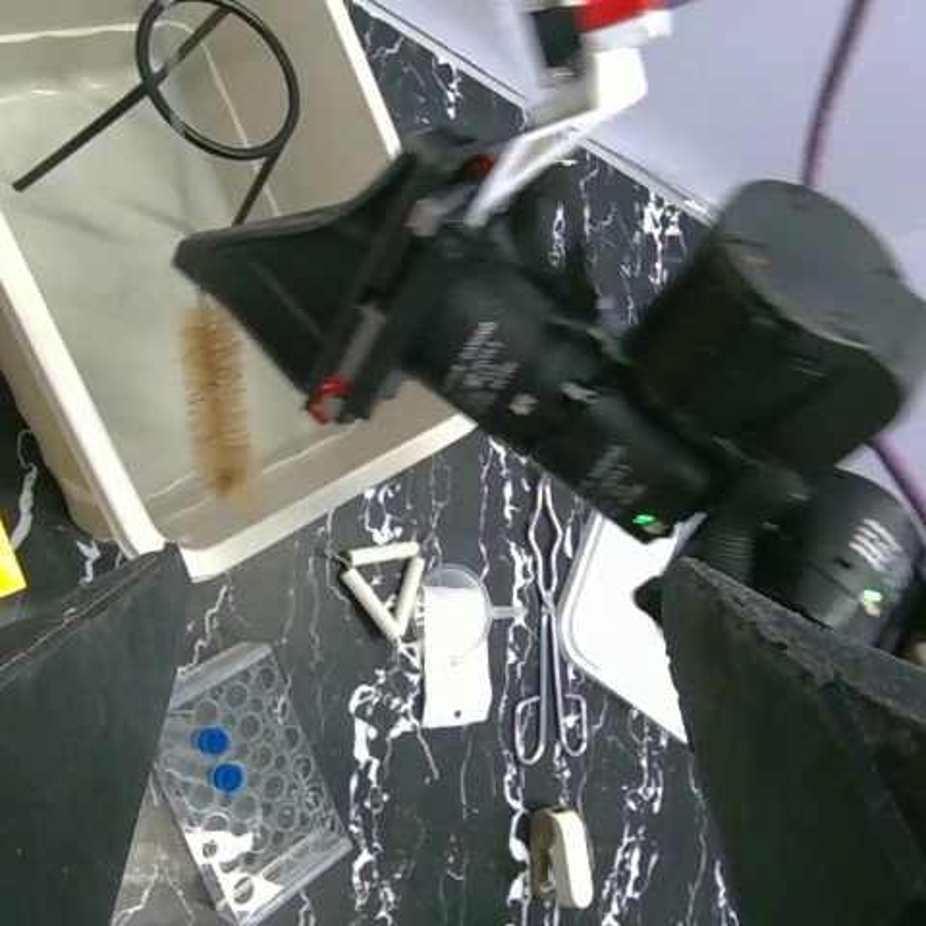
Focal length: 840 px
- Is the robot's gripper left of the brown-tipped brush at <211, 342> in this frame? Return a boolean.
- false
- Which lateral direction in the image, right or left, should the blue cap at <228, 776> be shifted to align with the gripper?
- right
- To land on the blue cap at <228, 776>, should the brown-tipped brush at <211, 342> move up or down on screen?
- down
